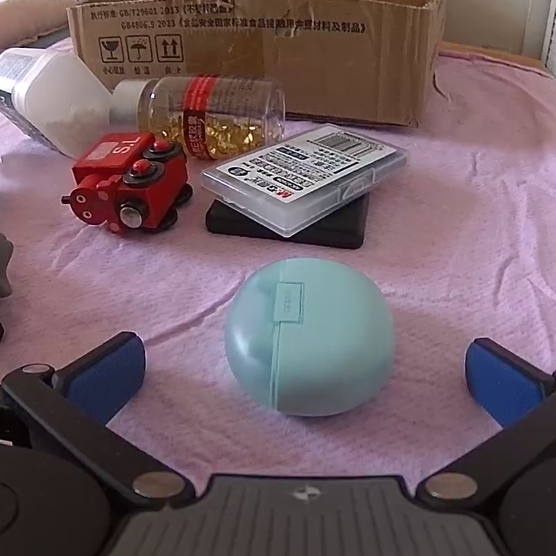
Prompt: the teal oval case at (310,343) how wide
I need it in cm.
Response: Maybe 4.6 cm.

Prompt: Find the depth of the cardboard box at (257,50). I need it in cm.
Response: It's about 28.9 cm away.

Prompt: I want the one farther from the camera, the capsule bottle at (217,116) or the red toy train at (130,186).
Response: The capsule bottle, by depth.

Prompt: Which is further off, the white container at (50,96) or the teal oval case at (310,343)?
Response: Probably the white container.

Prompt: How long would a straight line from the teal oval case at (310,343) to the white container at (50,96) be (cm)?
Response: Close to 20.4 cm.

